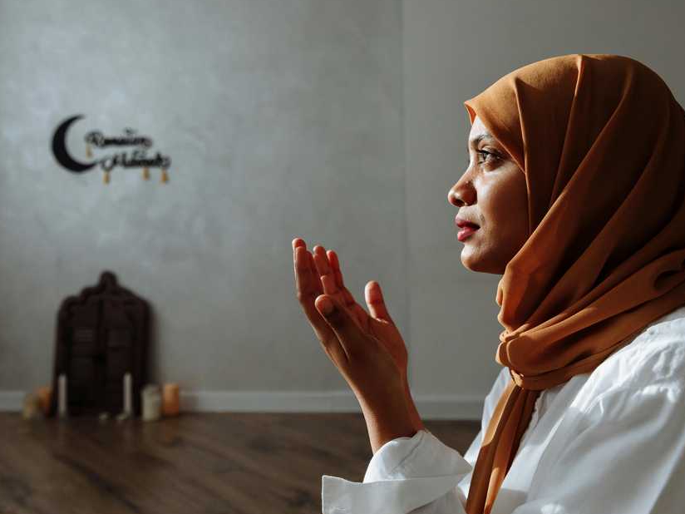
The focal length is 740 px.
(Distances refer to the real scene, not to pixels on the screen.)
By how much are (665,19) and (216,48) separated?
2.53m

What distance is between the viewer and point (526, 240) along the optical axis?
1.09 m

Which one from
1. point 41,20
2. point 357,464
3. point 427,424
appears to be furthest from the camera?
point 41,20

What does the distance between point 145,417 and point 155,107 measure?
1822 mm

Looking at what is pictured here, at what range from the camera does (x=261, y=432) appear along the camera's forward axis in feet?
12.8

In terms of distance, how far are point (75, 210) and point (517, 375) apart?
4.03m

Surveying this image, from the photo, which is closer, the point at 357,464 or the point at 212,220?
the point at 357,464

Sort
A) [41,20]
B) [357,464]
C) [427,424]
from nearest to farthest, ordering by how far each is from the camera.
[357,464] < [427,424] < [41,20]

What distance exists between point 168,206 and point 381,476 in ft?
12.5

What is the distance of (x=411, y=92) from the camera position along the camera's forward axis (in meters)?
4.09

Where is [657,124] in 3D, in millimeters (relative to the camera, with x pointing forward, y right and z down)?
(1039, 453, -190)

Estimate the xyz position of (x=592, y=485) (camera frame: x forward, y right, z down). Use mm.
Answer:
(750, 256, 234)

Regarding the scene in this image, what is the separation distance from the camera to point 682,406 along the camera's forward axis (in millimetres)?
734

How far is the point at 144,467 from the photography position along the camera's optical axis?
3.27 metres

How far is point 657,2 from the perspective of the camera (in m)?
3.77

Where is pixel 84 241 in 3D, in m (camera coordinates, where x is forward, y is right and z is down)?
(4.62, -1.56, -0.09)

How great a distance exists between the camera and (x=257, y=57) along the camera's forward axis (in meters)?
4.43

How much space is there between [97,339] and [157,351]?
36 cm

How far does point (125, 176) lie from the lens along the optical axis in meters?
4.58

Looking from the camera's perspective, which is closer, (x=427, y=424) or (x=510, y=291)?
(x=510, y=291)

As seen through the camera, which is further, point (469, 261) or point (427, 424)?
point (427, 424)

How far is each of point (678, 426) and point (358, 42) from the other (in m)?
3.86

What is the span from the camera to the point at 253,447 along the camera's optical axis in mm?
3550
